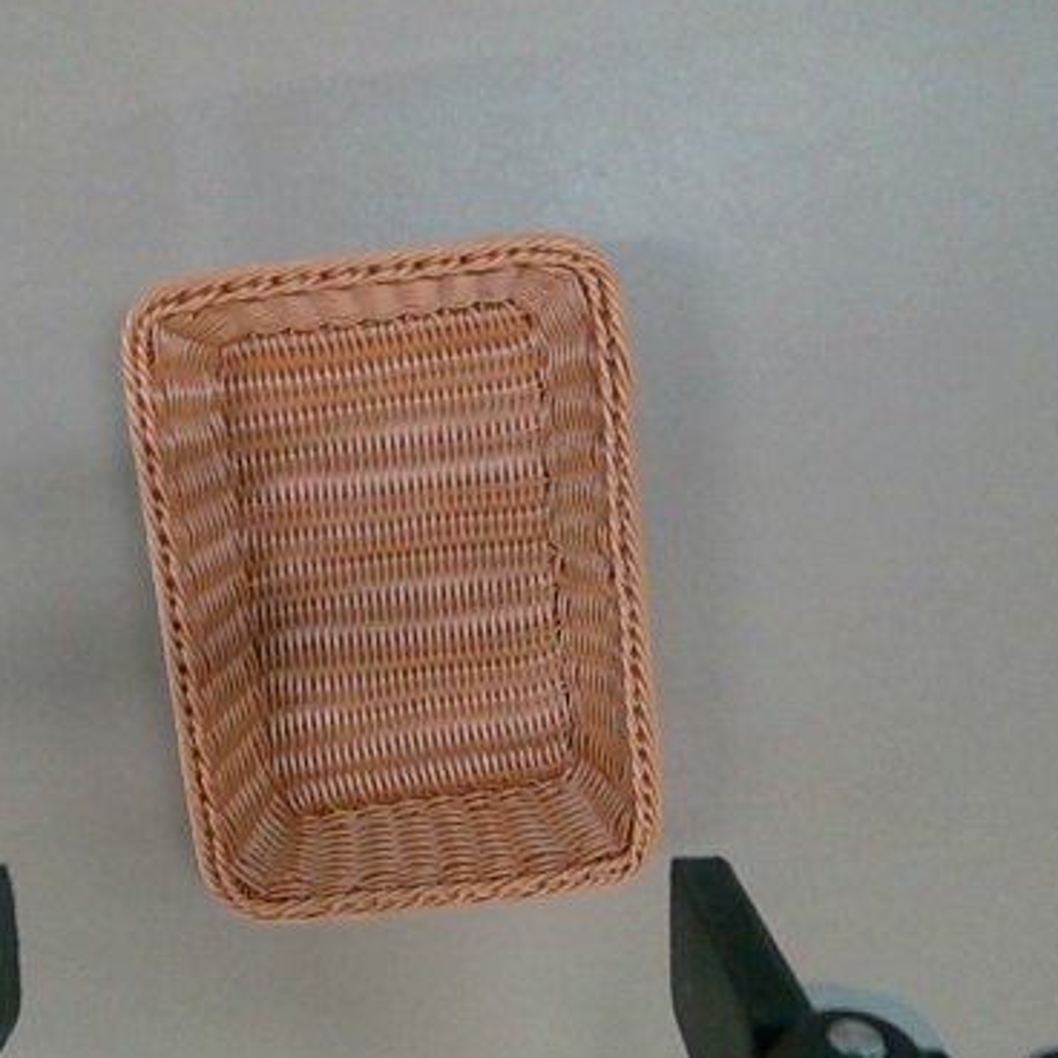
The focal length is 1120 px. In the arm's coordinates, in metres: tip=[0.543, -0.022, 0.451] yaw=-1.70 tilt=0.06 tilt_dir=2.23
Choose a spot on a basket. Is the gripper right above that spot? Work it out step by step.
Basket: pixel (389, 441)
Spot straight below the gripper: (423, 460)
Offset right in the image: about -0.017 m
Offset up in the image: about 0.010 m
Image right, in the arm's axes = (cos(yaw), sin(yaw)) = (cos(-1.70), sin(-1.70)) = (-0.129, -0.992)
Image up, in the arm's axes = (-sin(yaw), cos(yaw)) = (0.992, -0.129)
Move = offset right * image right + offset up * image up = -0.017 * (-0.129, -0.992) + 0.010 * (0.992, -0.129) = (0.012, 0.016) m
New position = tip + move = (0.543, -0.022) + (0.012, 0.016) = (0.555, -0.006) m
Length of the move = sqrt(0.012^2 + 0.016^2) = 0.02000 m
Lined up (within 0.02 m)? 0.02000 >= 0.02, so no
